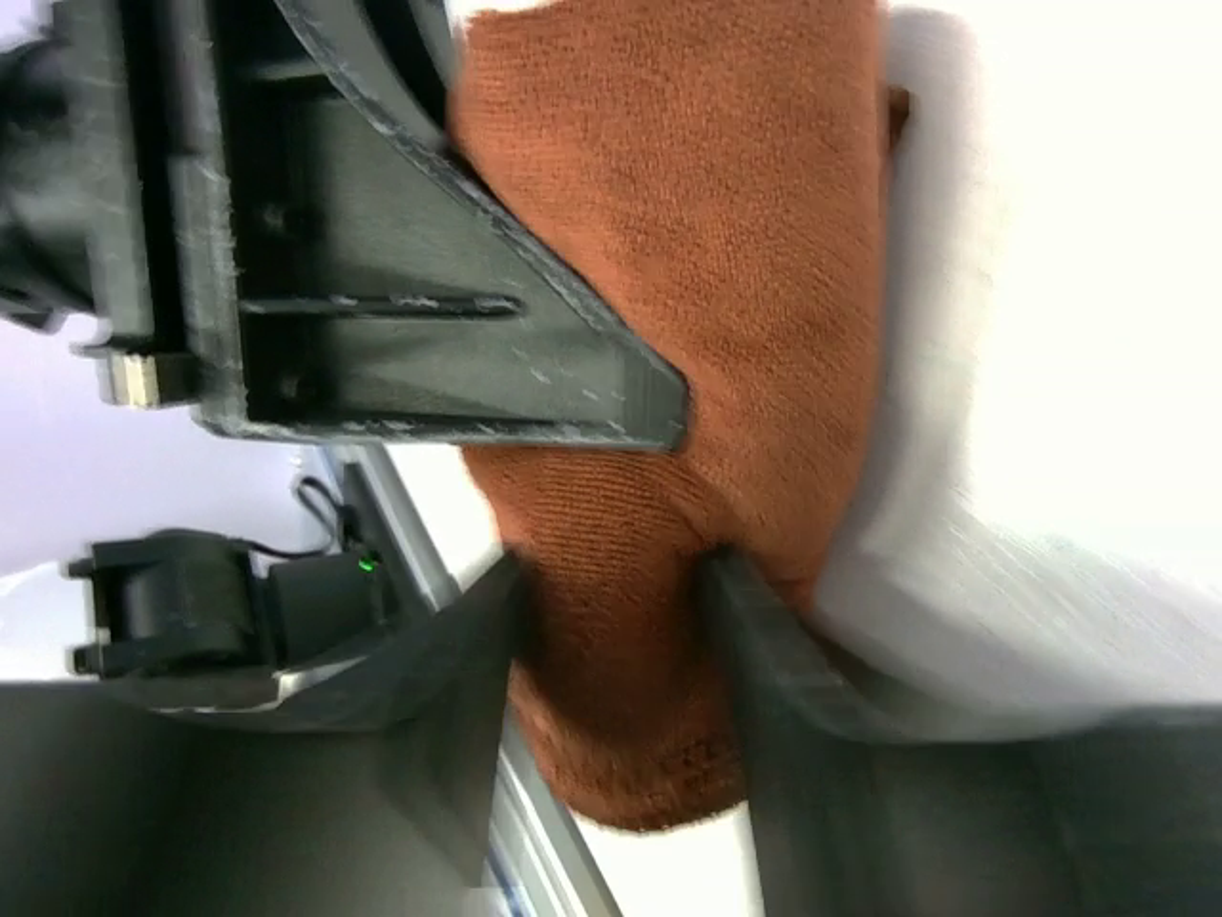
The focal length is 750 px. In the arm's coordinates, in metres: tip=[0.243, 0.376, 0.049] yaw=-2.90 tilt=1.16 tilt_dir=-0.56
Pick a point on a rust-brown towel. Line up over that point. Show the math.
Rust-brown towel: at (690, 148)
Spot straight below the gripper: (773, 534)
Gap right in the image ≈ 0.027 m, ignoring height (the point only appears left of the landing spot because of the viewpoint)
Gap up in the image ≈ 0.072 m
Image right, in the arm's axes = (cos(yaw), sin(yaw)) = (cos(-2.90), sin(-2.90)) = (-0.971, -0.239)
Image up, in the arm's axes = (-sin(yaw), cos(yaw)) = (0.239, -0.971)
Move = gap right * image right + gap up * image up = 0.027 * (-0.971, -0.239) + 0.072 * (0.239, -0.971) = (-0.009, -0.076) m
Target = tip + move = (0.243, 0.376) + (-0.009, -0.076) = (0.234, 0.300) m
Distance to move = sqrt((-0.009)^2 + (-0.076)^2) = 0.077 m
Already lined up (within 0.02 m)? 0.077 >= 0.02, so no
